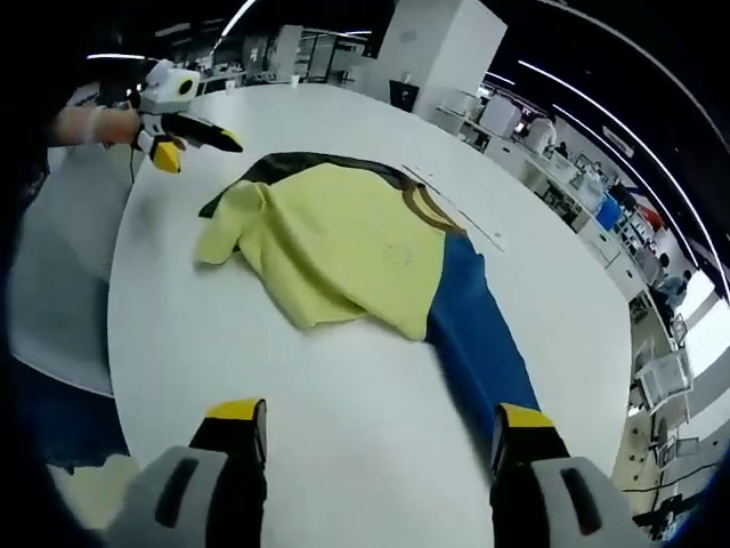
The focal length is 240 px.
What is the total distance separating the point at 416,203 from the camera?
0.38 m

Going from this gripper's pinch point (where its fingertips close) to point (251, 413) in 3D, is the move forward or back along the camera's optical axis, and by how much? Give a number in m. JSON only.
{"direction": "back", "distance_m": 0.045}

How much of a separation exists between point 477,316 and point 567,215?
14.822 ft

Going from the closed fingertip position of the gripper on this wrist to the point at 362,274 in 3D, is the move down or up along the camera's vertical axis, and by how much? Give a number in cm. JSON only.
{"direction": "up", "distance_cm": 7.5}

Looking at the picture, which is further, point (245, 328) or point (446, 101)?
point (446, 101)

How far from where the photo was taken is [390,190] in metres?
0.38

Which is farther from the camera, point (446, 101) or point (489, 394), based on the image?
point (446, 101)

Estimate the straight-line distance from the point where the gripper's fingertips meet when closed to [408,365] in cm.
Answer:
8.6

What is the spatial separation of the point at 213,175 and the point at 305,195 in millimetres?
203

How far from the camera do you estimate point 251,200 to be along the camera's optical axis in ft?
0.66

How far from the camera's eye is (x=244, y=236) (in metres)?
0.21

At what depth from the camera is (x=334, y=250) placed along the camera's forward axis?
0.870ft

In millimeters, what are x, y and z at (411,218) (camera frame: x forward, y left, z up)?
(349, -51, 112)

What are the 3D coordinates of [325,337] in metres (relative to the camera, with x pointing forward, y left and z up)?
(0.206, 0.045, -0.039)

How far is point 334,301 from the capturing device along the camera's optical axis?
22.8 cm

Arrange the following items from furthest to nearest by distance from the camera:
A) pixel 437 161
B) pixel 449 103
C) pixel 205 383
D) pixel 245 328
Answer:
pixel 449 103 → pixel 437 161 → pixel 245 328 → pixel 205 383

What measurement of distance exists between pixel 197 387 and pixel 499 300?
13.93 inches

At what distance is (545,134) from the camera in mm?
2677

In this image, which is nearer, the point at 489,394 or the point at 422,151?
the point at 489,394

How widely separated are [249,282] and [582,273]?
731 millimetres

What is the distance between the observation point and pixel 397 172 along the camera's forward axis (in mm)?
422

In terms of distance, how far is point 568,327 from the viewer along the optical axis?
323 millimetres

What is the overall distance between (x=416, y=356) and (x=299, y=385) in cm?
10.9

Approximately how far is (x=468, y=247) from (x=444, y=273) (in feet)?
0.29

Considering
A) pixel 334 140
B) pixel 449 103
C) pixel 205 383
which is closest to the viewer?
pixel 205 383

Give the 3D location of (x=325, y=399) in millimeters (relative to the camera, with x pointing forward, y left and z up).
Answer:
(175, 41, -83)

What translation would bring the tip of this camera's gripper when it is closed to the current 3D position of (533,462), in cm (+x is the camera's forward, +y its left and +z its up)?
(-7.6, -3.9, 0.0)
